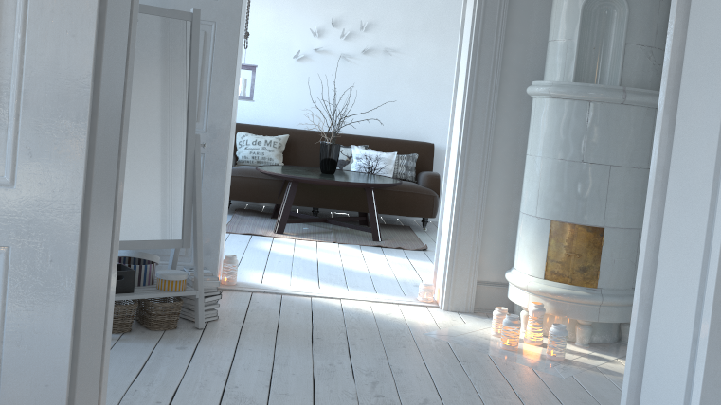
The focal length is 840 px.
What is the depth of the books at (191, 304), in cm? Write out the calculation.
Opposite edges: (182, 302), (219, 306)
True span ≈ 18.5 cm
Span in pixels = √((219 − 182)² + (306 − 302)²) = 37 px
Distance from the camera = focal length × true span ÷ span in pixels = 840 × 18.5 ÷ 37 = 420.0 cm
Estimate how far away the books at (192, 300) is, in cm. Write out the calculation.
Opposite edges: (181, 299), (221, 298)
True span ≈ 19.2 cm
Span in pixels = √((221 − 181)² + (299 − 298)²) = 40 px
Distance from the camera = focal length × true span ÷ span in pixels = 840 × 19.2 ÷ 40 = 403.2 cm
